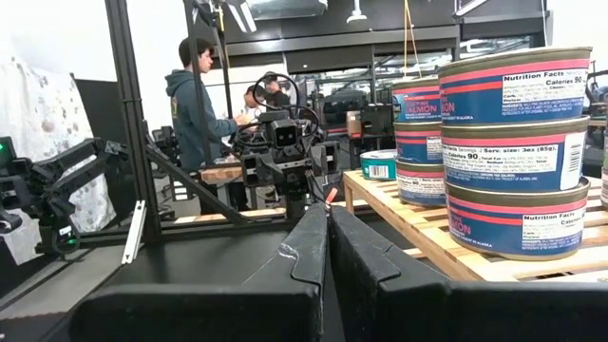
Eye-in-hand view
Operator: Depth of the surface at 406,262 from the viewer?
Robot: 0.07m.
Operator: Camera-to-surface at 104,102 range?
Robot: 3.85m.
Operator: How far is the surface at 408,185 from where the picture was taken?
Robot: 0.31m.
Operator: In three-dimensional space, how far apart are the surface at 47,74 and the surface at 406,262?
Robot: 4.09m.
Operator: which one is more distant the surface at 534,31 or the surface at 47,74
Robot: The surface at 534,31.
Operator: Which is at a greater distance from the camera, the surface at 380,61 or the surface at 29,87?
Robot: The surface at 380,61.
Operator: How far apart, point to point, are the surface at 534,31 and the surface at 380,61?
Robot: 1.95m.
